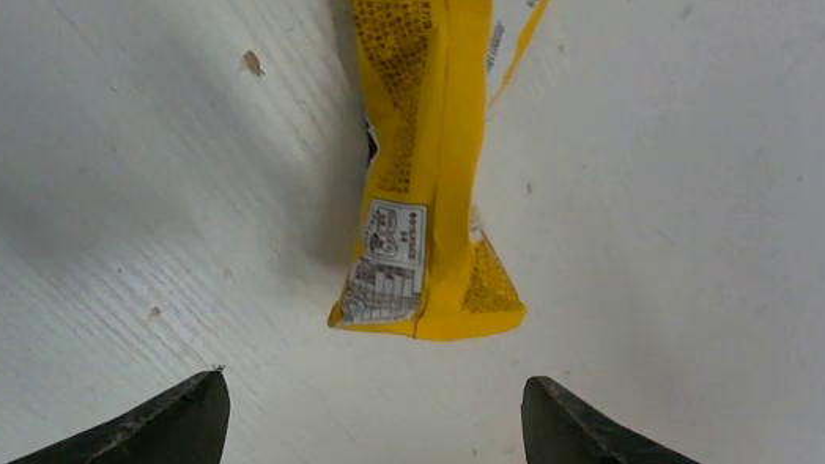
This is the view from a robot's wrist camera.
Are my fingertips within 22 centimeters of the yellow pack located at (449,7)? yes
